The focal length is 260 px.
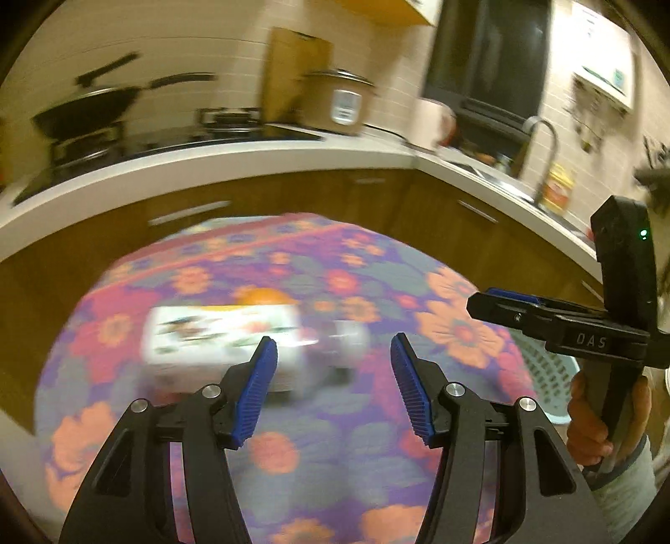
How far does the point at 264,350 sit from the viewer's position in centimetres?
10.3

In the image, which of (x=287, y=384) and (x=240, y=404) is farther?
(x=287, y=384)

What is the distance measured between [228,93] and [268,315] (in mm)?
968

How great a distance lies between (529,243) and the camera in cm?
62.9

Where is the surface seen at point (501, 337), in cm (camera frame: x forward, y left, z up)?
(28.9, -22.6, -8.3)

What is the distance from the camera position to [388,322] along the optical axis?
0.285 meters

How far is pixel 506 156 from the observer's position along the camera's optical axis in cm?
101.0

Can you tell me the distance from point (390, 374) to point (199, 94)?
3.307 feet

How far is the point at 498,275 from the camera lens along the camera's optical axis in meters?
0.742

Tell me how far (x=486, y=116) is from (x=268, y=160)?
126.9 cm

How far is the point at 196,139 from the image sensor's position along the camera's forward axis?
1.271 feet

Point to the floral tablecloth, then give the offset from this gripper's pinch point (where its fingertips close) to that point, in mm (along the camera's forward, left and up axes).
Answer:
(292, 468), offset (19, 31, -107)

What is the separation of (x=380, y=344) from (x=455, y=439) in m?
0.207

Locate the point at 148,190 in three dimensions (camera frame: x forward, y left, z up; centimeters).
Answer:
(30.0, 28.4, 13.1)

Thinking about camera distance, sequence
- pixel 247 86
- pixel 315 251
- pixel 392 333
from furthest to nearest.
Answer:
pixel 247 86 > pixel 315 251 > pixel 392 333

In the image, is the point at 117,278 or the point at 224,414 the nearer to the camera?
the point at 224,414

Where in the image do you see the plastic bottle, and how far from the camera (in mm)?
(235, 339), 162 mm

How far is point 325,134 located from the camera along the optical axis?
29.58 inches

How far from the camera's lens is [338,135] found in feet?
2.582
